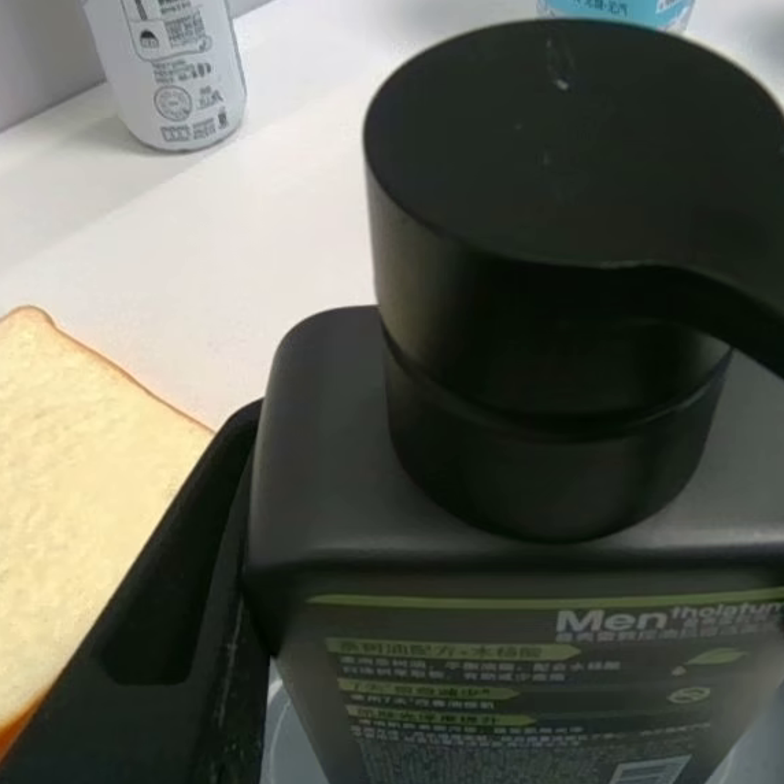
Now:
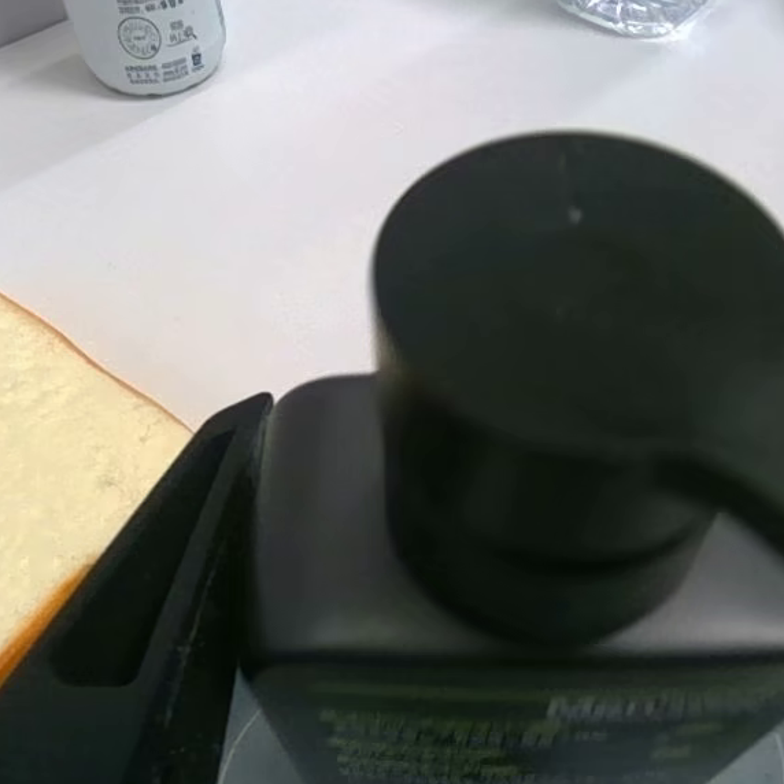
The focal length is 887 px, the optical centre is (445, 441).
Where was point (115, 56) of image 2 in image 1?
[152, 119]
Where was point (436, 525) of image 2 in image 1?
on the gripper
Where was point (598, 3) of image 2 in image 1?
hidden
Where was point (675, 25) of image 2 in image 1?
hidden
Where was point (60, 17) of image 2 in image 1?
[99, 79]
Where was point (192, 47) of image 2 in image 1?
[219, 108]
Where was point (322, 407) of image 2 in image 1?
on the gripper
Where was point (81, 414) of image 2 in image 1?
[145, 438]
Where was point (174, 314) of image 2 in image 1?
[215, 347]
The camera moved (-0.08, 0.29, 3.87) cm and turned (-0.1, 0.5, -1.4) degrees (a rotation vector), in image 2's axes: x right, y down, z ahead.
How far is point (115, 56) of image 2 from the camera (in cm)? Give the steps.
Same point in image 1: (152, 119)
Lens distortion: small
Corrected for the turn = (152, 119) rotated by (0.1, -0.5, 1.4) degrees = (151, 109)
Shift in y = 109 - 56 = 53 px
Pixels from centre = 109 - 441 = -332 px
Depth = (focal length · move down - pixels from centre · move ahead) / shift = (887 · 0.29 - (-332) · 3.87) / 53 = (257.23 - (-1284.84)) / 53 = 1542.07 / 53 = 29.1 cm
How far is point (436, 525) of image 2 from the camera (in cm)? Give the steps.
Same point in image 1: it moves with the camera, so can't triangulate
Depth by eye ≈ 7.0 cm
